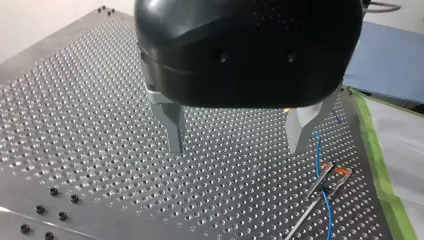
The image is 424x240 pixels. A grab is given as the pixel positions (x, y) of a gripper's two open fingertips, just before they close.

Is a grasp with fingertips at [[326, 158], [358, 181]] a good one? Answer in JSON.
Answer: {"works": false, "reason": "slips"}

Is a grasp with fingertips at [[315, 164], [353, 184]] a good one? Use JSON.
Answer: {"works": true}

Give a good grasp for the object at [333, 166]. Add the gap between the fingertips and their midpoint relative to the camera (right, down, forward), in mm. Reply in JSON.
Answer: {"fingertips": [[311, 176], [341, 196]], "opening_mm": 62, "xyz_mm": [207, 106, 569]}

